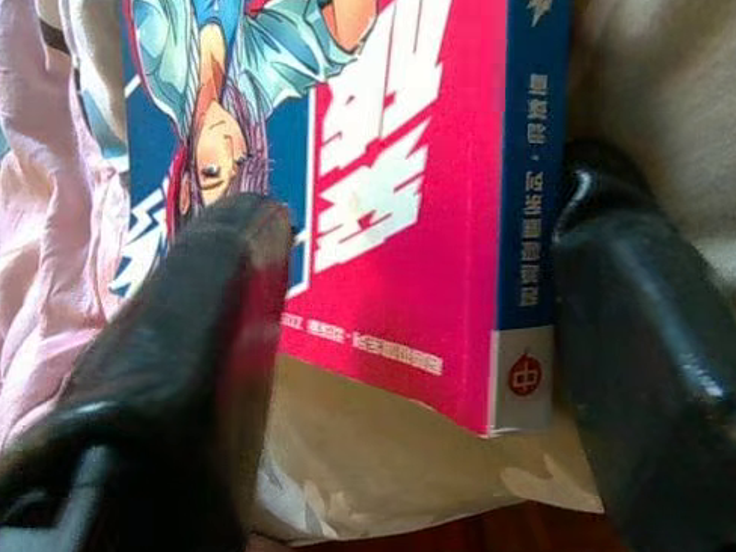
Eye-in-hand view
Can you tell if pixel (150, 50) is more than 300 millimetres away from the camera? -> nope
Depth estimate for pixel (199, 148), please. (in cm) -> around 17.1 centimetres
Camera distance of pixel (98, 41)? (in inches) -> around 7.8 inches
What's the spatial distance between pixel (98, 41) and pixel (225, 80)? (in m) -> around 0.071 metres
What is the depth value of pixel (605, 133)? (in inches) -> around 3.4 inches
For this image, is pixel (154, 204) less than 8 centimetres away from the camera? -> nope
